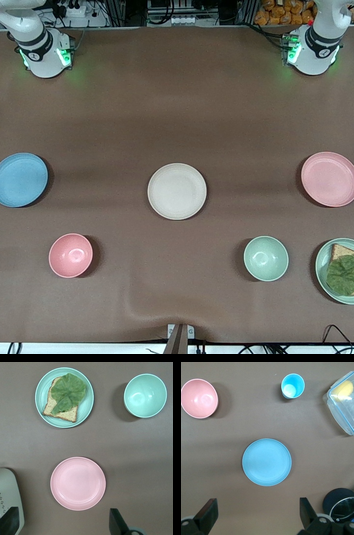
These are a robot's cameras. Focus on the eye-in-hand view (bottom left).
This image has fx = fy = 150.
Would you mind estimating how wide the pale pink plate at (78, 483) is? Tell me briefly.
Close to 7.9 inches.
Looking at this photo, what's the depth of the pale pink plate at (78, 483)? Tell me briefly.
About 22.4 inches from the camera.
